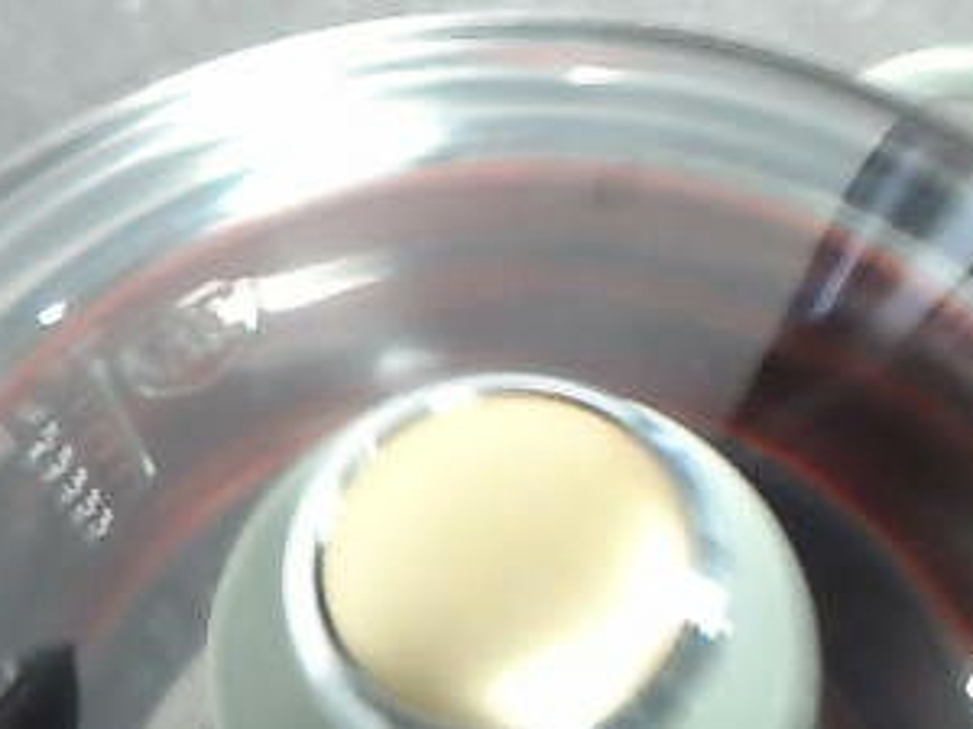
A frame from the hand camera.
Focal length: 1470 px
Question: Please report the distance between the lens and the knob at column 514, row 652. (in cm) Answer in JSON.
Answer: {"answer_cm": 14.9}

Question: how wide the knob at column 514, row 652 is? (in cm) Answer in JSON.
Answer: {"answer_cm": 3.8}

